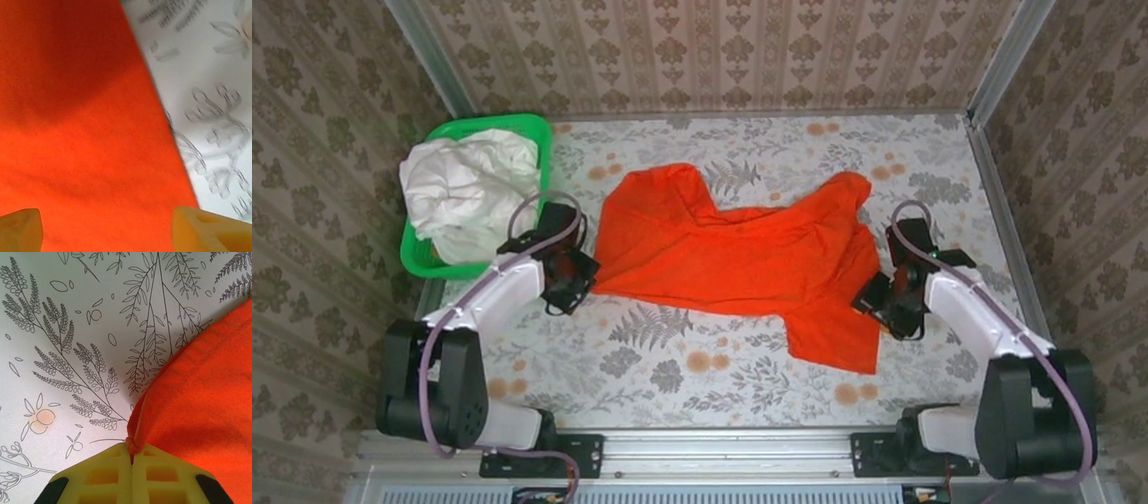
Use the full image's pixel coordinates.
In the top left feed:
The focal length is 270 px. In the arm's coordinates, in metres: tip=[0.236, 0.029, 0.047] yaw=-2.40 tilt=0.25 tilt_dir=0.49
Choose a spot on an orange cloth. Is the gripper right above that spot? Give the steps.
Orange cloth: at (33, 109)
Spot straight below the gripper: (125, 162)
Error right in the picture: about -0.042 m
Error up in the picture: about 0.025 m
Picture right, in the arm's axes = (cos(yaw), sin(yaw)) = (cos(-2.40), sin(-2.40)) = (-0.737, -0.675)
Picture up, in the arm's axes = (-sin(yaw), cos(yaw)) = (0.675, -0.737)
Move = error right * picture right + error up * picture up = -0.042 * (-0.737, -0.675) + 0.025 * (0.675, -0.737) = (0.048, 0.010) m
Goal = tip + move = (0.236, 0.029) + (0.048, 0.010) = (0.284, 0.039) m
Distance to move = sqrt(0.048^2 + 0.010^2) = 0.049 m
Lined up (within 0.02 m)? 0.049 >= 0.02, so no
